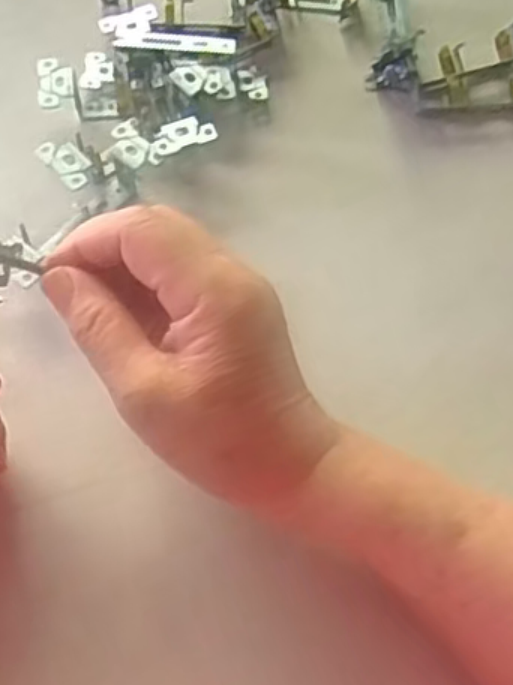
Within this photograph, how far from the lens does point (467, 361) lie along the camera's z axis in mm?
433

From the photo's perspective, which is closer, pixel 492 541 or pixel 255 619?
pixel 492 541

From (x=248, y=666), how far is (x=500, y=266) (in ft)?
0.796

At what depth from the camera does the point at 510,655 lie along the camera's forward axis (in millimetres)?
316

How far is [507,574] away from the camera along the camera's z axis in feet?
1.031

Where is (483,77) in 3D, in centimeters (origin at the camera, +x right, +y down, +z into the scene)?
(13.6, -15.8, 50.2)

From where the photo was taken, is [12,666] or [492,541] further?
[12,666]

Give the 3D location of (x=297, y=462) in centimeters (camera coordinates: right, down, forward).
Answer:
(1.6, 4.6, 32.1)

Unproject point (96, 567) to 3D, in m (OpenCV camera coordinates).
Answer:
(-0.071, 0.101, 0.377)

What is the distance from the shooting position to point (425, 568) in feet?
1.051

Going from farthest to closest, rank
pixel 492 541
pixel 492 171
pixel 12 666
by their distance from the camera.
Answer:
1. pixel 492 171
2. pixel 12 666
3. pixel 492 541

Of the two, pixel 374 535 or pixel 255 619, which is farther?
pixel 255 619

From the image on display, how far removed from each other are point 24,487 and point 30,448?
20mm

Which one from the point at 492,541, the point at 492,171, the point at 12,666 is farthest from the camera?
the point at 492,171

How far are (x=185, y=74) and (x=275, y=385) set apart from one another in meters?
0.231

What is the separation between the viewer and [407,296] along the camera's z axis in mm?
447

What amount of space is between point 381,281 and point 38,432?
193 millimetres

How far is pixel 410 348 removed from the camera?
0.437 meters

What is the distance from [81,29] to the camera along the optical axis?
1.691ft

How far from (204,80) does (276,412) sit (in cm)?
23.4

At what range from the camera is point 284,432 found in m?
0.320

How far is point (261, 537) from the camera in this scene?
378 millimetres

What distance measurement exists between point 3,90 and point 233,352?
0.269 m
